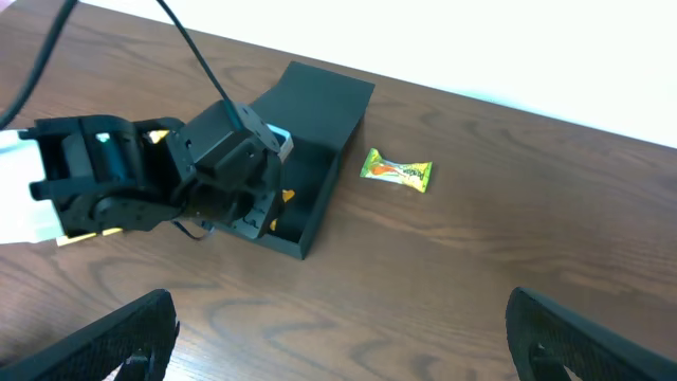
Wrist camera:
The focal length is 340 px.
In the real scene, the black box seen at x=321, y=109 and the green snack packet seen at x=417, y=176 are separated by 23.1 cm, point to point.
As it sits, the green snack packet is 3.0 cm tall.
